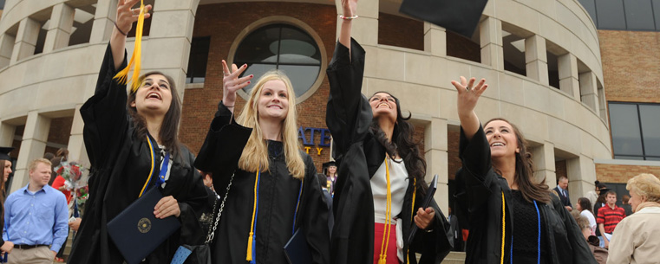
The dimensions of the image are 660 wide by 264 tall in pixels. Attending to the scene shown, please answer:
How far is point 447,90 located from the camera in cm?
1372

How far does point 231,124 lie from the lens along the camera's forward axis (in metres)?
2.62

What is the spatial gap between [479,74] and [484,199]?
12270mm

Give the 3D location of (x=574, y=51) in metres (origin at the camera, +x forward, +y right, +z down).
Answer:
(16.61, 9.40, -3.10)

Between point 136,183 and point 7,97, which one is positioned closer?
point 136,183

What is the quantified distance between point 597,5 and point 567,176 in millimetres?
10254

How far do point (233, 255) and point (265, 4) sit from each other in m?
15.2

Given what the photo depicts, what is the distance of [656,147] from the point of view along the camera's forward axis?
63.6ft

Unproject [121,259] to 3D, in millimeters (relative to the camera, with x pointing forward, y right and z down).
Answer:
(2404, -1158, 710)

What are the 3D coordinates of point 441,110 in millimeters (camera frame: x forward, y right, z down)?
(13445, 3482, -675)

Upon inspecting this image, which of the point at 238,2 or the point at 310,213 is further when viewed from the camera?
the point at 238,2

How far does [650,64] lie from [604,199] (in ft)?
44.8

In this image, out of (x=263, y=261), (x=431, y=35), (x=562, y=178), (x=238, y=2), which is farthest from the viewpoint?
(x=238, y=2)

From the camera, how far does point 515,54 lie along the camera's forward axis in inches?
723

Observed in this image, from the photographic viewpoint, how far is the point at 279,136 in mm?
2996

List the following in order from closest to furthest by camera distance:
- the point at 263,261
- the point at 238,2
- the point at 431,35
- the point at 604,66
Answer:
the point at 263,261
the point at 431,35
the point at 238,2
the point at 604,66

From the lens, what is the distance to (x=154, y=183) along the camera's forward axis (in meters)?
2.65

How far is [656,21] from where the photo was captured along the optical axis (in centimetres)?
2094

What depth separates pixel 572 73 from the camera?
1623 cm

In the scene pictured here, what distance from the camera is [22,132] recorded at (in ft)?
66.4

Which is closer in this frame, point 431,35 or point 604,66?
point 431,35

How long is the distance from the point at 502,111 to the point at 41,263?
1286cm

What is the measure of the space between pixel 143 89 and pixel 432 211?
6.98 feet
